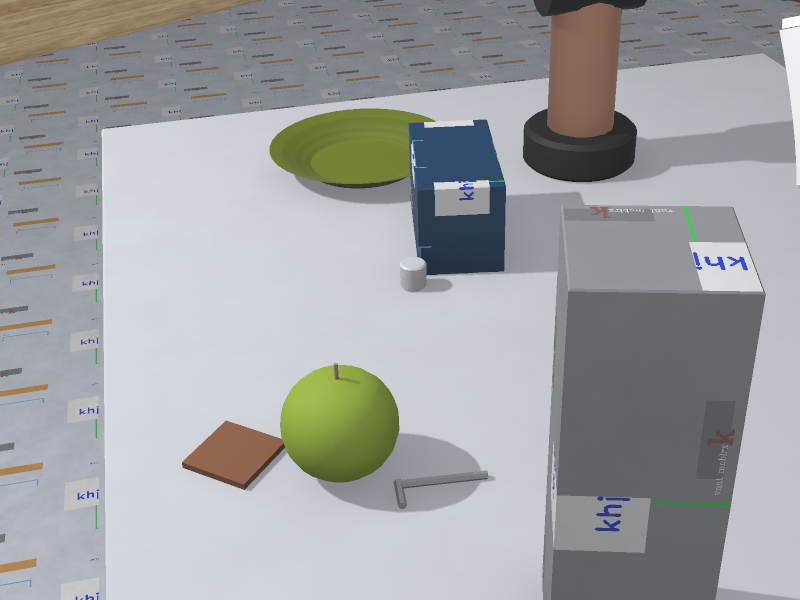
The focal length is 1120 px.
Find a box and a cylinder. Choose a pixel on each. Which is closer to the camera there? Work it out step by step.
Box: pixel (647, 399), depth ≈ 43.5 cm
Cylinder: pixel (413, 274), depth ≈ 82.5 cm
Depths: 43.5 < 82.5
Answer: box
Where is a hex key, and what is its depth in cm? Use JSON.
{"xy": [433, 481], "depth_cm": 64.7}
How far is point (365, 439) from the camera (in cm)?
62.0
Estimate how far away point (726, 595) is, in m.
0.571
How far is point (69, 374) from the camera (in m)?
2.259
